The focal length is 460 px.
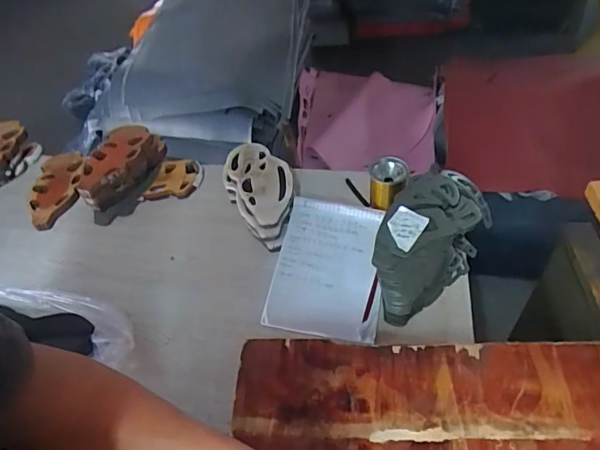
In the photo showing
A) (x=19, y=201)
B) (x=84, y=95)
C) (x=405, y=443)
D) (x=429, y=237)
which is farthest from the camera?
(x=84, y=95)

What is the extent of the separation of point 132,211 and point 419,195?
0.617 m

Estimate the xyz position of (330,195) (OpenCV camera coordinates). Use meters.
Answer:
(0.066, -0.063, 1.005)

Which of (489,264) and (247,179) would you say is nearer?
(247,179)

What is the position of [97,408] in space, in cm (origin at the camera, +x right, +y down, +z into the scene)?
(-16.0, 14.5, 36.7)

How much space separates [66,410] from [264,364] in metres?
0.277

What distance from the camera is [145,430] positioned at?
0.368 m

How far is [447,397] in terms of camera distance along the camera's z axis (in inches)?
21.43

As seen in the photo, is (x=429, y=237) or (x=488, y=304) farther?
(x=488, y=304)

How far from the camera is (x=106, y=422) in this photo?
0.365m

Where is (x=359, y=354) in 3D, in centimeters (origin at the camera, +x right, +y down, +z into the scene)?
(7.6, 16.5, 59.4)

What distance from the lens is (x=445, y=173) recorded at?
0.787m

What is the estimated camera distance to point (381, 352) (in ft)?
1.941

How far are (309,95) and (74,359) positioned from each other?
1849 millimetres

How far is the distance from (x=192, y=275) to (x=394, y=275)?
0.392 m

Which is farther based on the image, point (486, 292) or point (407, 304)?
point (486, 292)

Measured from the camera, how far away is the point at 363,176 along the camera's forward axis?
0.994 metres

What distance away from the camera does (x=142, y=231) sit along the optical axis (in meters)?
0.975

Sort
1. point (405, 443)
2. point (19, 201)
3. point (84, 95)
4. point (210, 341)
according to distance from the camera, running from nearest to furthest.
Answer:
1. point (405, 443)
2. point (210, 341)
3. point (19, 201)
4. point (84, 95)

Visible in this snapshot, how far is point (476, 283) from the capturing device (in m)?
1.573

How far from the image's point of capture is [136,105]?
5.387ft

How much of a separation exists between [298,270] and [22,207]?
65.1cm

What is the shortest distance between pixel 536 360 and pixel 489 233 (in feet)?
3.200
